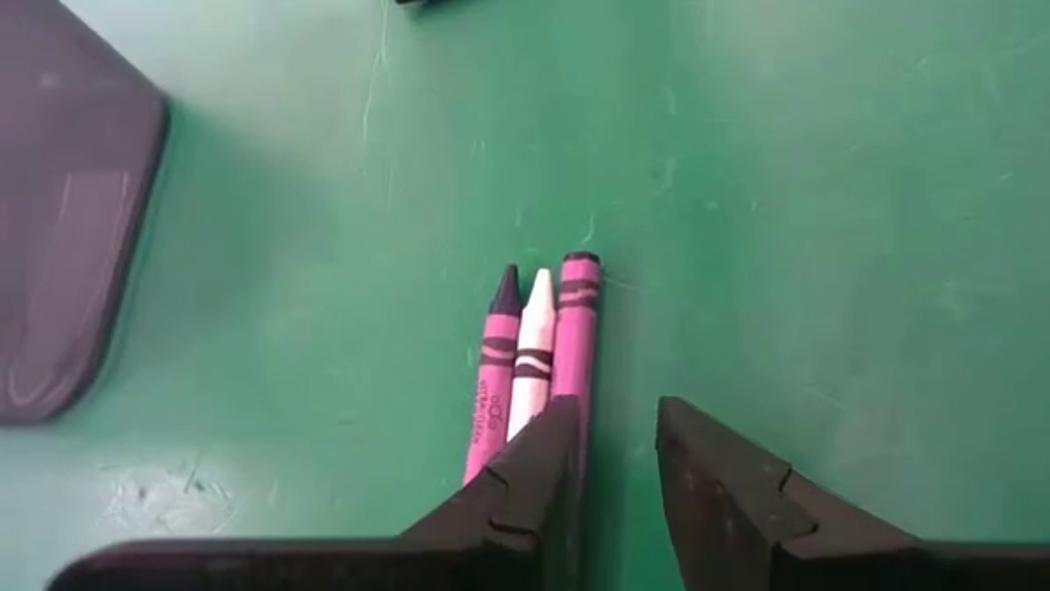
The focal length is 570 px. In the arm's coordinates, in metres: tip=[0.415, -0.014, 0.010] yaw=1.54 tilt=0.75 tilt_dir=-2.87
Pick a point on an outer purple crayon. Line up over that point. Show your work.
Outer purple crayon: at (576, 359)
Where the gripper would land: (632, 431)
Offset right in the picture ≈ -0.009 m
Offset up in the picture ≈ 0.015 m
Picture right, in the arm's axes = (cos(yaw), sin(yaw)) = (cos(1.54), sin(1.54)) = (0.031, 1.000)
Picture up, in the arm's axes = (-sin(yaw), cos(yaw)) = (-1.000, 0.031)
Move = offset right × picture right + offset up × picture up = -0.009 × (0.031, 1.000) + 0.015 × (-1.000, 0.031) = (-0.015, -0.009) m
Goal = tip + move = (0.415, -0.014) + (-0.015, -0.009) = (0.400, -0.023) m
Distance to move = √((-0.015)² + (-0.009)²) = 0.017 m
Already lined up (within 0.02 m)? 0.017 < 0.02, so yes
